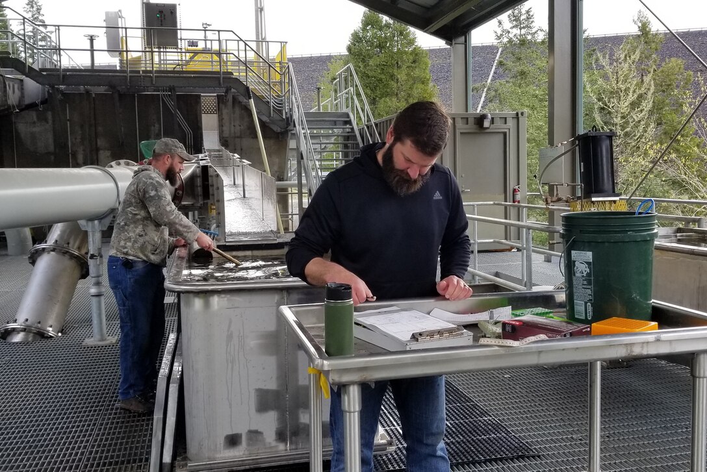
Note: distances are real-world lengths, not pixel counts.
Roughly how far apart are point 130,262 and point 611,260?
2978 millimetres

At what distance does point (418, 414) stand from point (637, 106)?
17.9m

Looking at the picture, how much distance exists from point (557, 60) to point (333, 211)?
27.9ft

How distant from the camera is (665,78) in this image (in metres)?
17.8

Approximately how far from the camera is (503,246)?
10867 millimetres

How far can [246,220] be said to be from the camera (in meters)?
5.42

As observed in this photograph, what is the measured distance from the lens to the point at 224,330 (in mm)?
3061

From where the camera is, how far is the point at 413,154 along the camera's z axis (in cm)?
210

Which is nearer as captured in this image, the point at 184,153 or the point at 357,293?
the point at 357,293

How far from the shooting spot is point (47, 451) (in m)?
3.41

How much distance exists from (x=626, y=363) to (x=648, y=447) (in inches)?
59.8

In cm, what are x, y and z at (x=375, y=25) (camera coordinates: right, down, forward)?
(89, -861, 2502)

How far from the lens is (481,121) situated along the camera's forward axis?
10.9 metres

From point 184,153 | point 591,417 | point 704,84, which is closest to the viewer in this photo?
point 591,417

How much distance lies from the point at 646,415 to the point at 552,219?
6133 mm

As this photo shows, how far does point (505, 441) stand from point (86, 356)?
3.57 metres

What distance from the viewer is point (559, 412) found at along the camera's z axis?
383 centimetres

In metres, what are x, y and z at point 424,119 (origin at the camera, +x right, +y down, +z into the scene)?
(0.24, -0.39, 2.05)

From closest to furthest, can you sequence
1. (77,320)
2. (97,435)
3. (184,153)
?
(97,435) < (184,153) < (77,320)

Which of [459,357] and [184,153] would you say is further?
[184,153]

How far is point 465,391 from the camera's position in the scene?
14.1ft

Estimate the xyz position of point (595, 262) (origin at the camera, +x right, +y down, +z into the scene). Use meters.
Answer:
(0.76, 0.08, 1.93)

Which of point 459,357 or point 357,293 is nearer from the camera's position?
point 459,357
